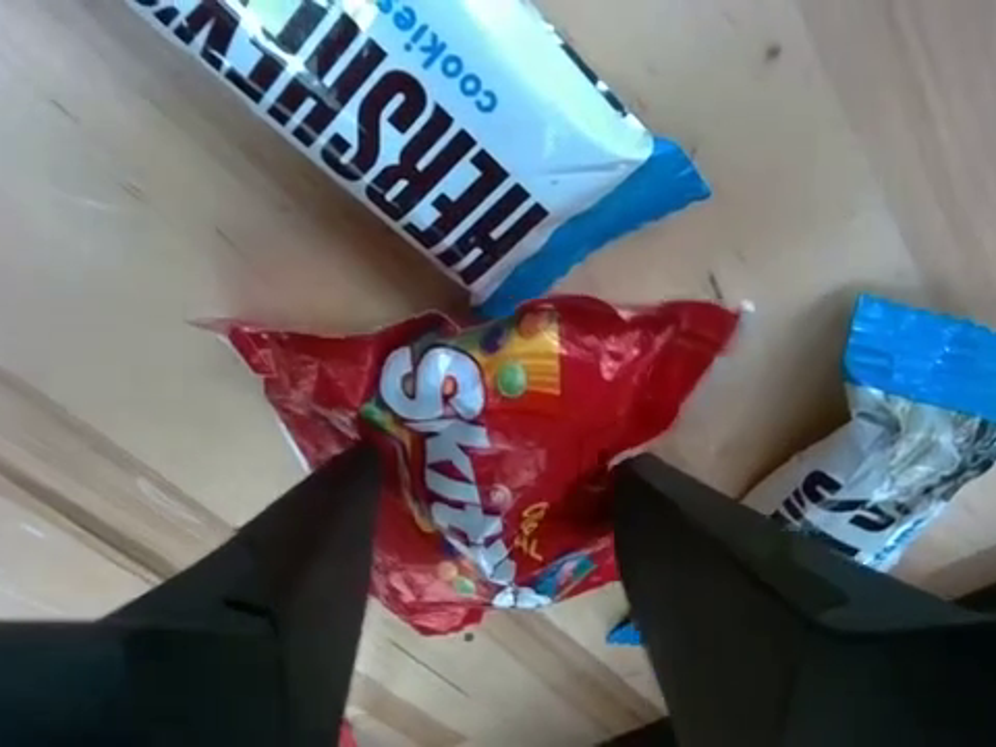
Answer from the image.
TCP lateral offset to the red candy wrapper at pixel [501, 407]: Left by 3 mm
